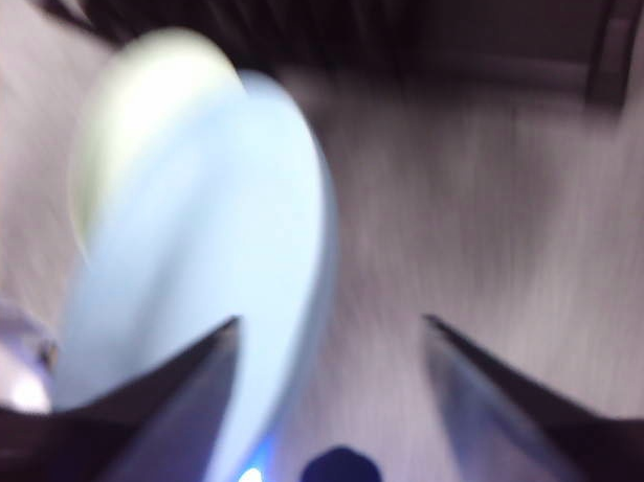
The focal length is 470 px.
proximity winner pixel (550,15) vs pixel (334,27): pixel (550,15)
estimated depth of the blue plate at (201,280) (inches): 10
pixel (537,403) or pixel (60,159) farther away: pixel (60,159)
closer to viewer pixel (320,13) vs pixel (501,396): pixel (501,396)
